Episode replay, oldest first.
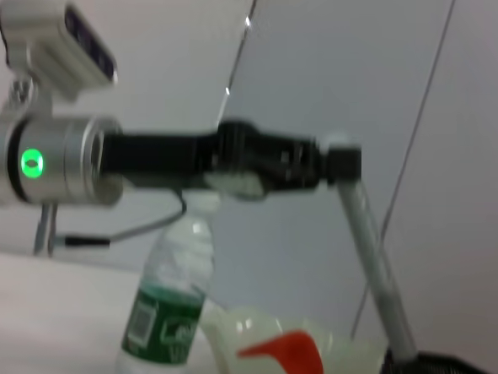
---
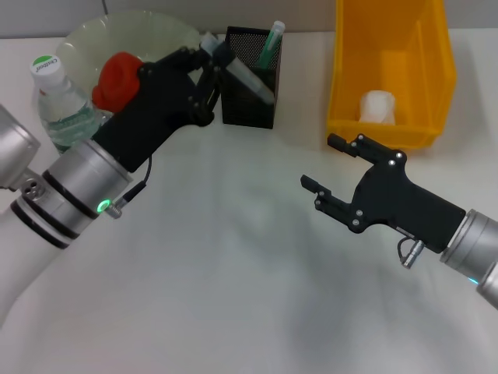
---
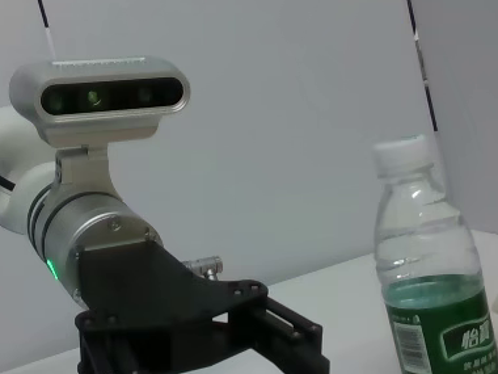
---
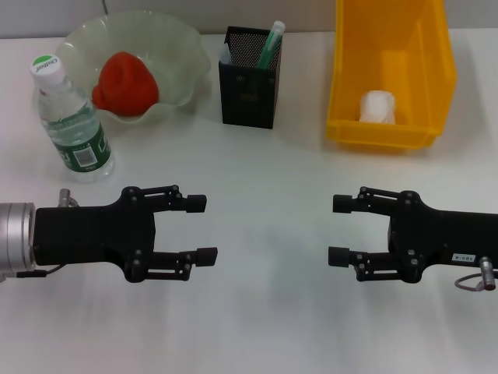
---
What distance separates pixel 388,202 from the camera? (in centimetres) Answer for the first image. 62.1
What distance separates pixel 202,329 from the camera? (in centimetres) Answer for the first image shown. 48.2
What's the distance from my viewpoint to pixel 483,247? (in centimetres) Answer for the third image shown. 86.5
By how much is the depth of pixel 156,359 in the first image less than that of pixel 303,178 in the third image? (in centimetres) 50.3
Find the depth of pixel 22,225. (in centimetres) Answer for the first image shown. 78.3
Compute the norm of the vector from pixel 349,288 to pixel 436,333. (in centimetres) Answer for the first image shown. 12.4
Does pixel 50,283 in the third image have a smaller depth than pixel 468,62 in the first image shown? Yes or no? no
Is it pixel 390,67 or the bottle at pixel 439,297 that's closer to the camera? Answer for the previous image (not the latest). bottle at pixel 439,297
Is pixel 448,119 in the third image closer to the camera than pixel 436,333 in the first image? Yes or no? no
